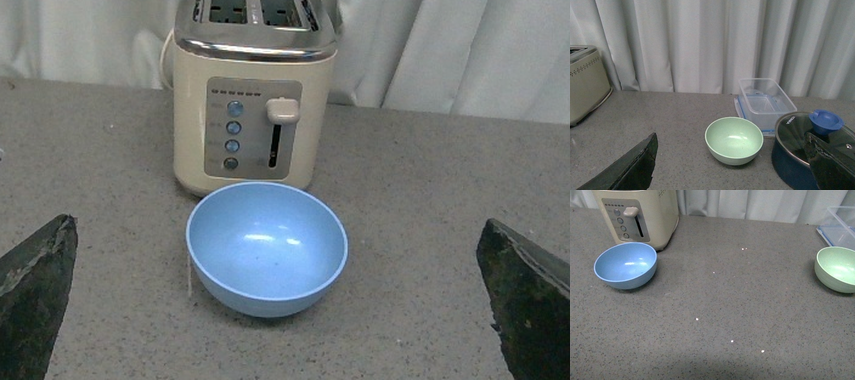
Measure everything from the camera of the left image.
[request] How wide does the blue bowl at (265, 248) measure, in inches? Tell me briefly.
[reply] The estimated width of the blue bowl at (265, 248) is 5.2 inches.
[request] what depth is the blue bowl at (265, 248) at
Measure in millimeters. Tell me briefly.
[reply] The blue bowl at (265, 248) sits 460 millimeters from the camera.
